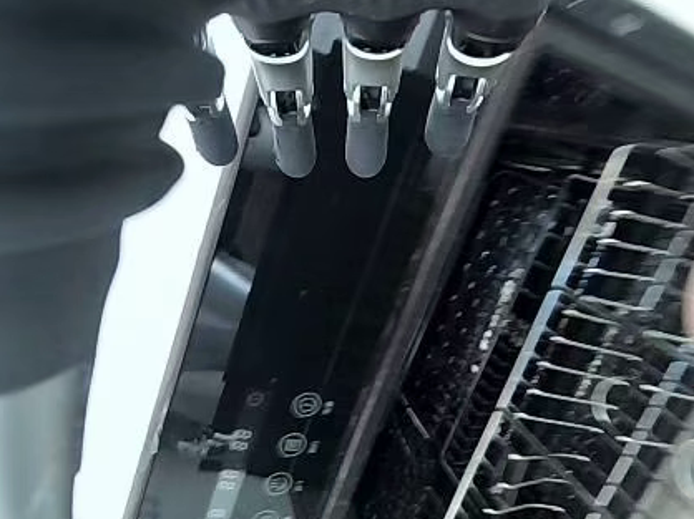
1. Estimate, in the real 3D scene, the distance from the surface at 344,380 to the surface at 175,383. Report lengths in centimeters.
about 7.8 cm
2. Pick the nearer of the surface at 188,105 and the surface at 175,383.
the surface at 188,105
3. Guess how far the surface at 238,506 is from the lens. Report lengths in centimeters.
about 25.4 cm
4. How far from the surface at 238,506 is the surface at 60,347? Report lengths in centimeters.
about 22.0 cm
